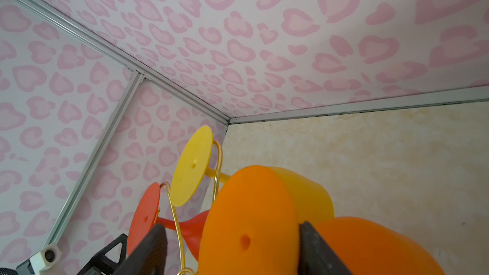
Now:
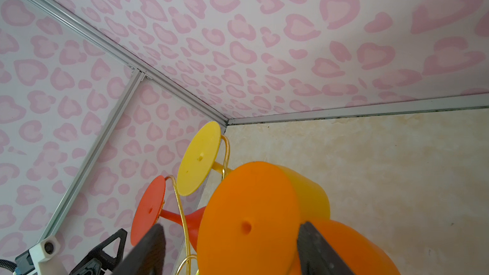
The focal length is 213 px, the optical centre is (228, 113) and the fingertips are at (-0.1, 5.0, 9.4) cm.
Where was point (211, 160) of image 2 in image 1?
[203, 167]
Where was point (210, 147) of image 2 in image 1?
[202, 153]
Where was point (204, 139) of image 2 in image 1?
[197, 145]
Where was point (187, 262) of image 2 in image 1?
out of view
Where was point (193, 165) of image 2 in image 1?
[186, 172]
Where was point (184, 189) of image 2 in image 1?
[178, 198]
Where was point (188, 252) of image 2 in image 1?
[183, 265]
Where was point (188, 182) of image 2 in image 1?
[182, 191]
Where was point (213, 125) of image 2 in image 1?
[206, 130]
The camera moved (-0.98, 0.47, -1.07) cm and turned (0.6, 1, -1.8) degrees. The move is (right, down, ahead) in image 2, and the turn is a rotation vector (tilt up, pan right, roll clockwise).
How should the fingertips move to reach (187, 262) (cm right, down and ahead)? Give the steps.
Match in image 1: out of view, so can't triangulate
Depth: about 19.3 cm
Right of the camera: about -3.7 cm
Down from the camera: about 12.6 cm
From the fingertips = (right, down, depth) - fingertips = (-3.7, 12.6, 19.3) - (-0.1, 5.0, 9.4) = (-3.6, 7.6, 9.9) cm
Between the fingers? no
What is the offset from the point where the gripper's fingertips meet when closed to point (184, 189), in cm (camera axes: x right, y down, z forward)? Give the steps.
Match in image 1: (178, 198)
Lens distortion: small
Corrected for the turn = (178, 198) rotated by (-0.6, -1, 1.8) degrees = (171, 199)
Shift in x = 171 - 184 = -13 px
Pixels from centre = 171 - 228 = -57 px
Depth = (focal length * move right - pixels from centre * move ahead) / shift = (213 * (-0.98) - (-57) * (-1.07)) / (-13) = (-208.74 - 60.99) / (-13) = -269.73 / (-13) = 20.7 cm
Right of the camera: about -4.3 cm
Down from the camera: about 6.9 cm
From the fingertips = (right, down, depth) - fingertips = (-4.3, 6.9, 20.7) - (-0.1, 5.0, 9.4) = (-4.2, 1.9, 11.3) cm
Between the fingers? no
